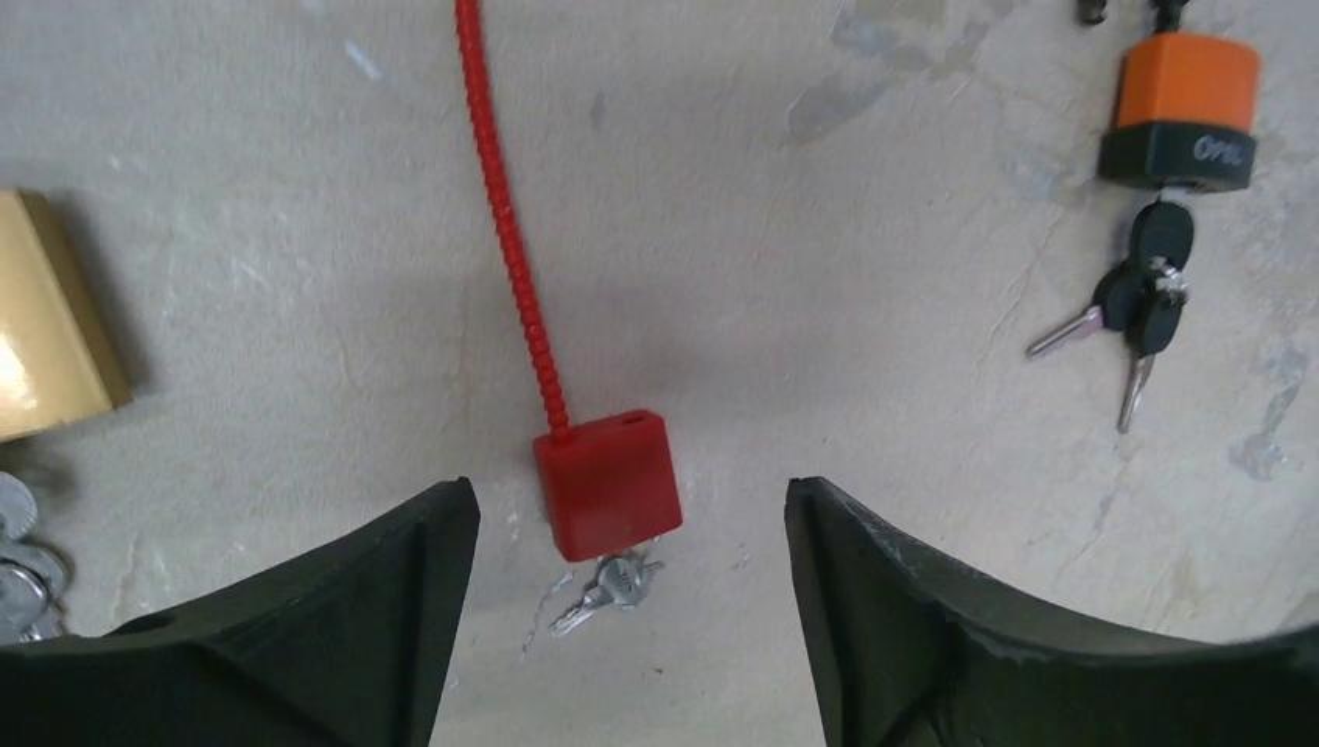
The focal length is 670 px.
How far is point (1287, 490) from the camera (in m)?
0.286
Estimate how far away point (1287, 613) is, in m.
0.306
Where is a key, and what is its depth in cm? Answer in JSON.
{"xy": [1151, 333], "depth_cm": 22.7}
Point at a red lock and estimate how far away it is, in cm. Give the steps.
Pixel: (607, 466)
Endpoints: (544, 500), (673, 471)
Span in the image = sqrt((673 - 544)**2 + (500 - 471)**2) = 132 px
Physical span ~ 3.3 cm
Depth = focal length * physical span / span in the image = 670 * 3.3 / 132 = 16.8 cm
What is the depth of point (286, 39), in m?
0.142
